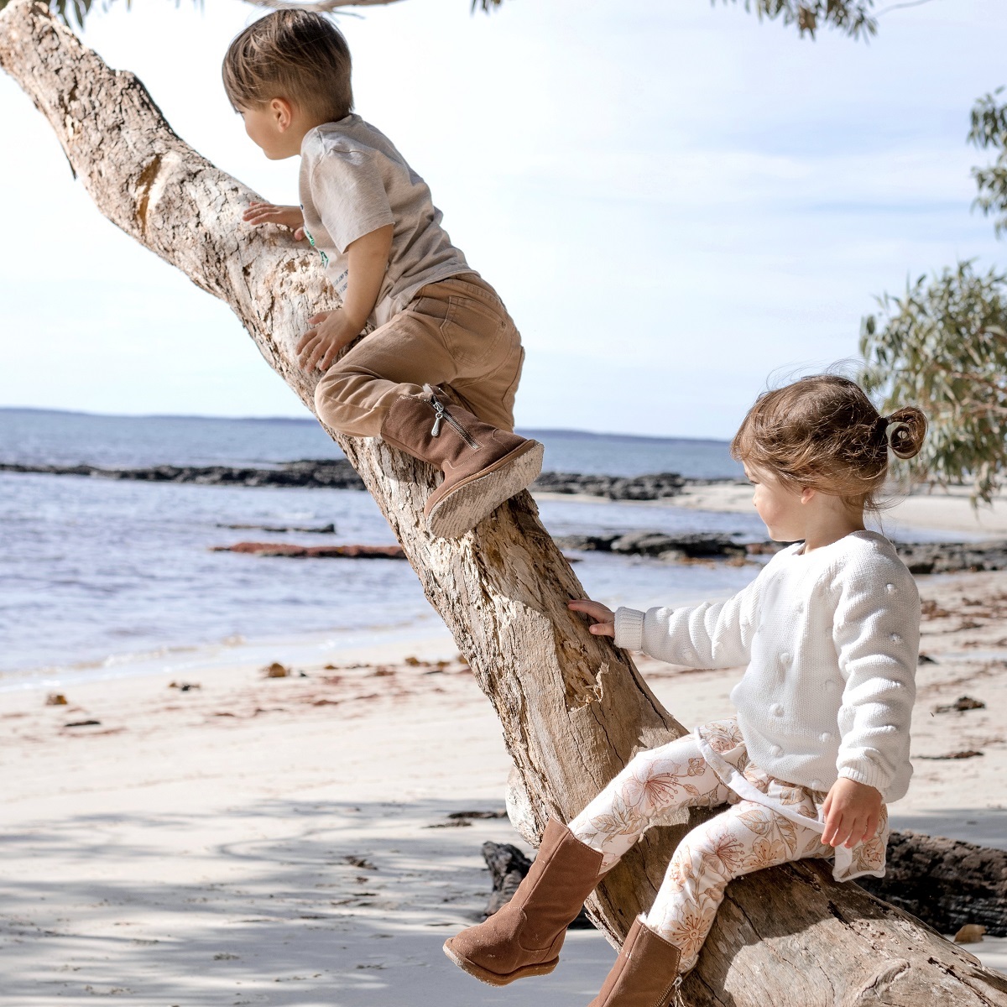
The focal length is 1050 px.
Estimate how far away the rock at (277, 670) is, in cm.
912.5
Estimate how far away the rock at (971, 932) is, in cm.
332.6
